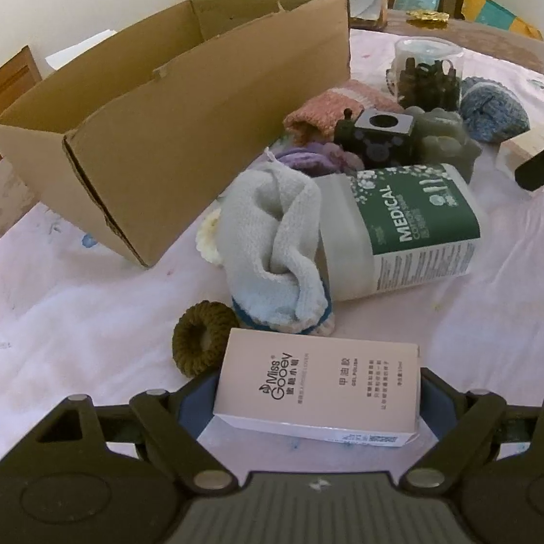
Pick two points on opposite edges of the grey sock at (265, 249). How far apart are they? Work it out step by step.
Physical size ~ 4.1 cm
Edge pixels: (219, 254), (317, 245)
Size in the image = sqrt((317 - 219)**2 + (254 - 245)**2) = 98 px
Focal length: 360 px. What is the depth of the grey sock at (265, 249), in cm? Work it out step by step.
Depth = focal length * physical size / size in the image = 360 * 4.1 / 98 = 15.1 cm
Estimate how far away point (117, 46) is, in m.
0.281
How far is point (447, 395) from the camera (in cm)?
11.0
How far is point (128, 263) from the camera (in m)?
0.217
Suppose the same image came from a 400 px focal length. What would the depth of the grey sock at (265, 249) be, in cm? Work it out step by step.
Depth = focal length * physical size / size in the image = 400 * 4.1 / 98 = 16.7 cm
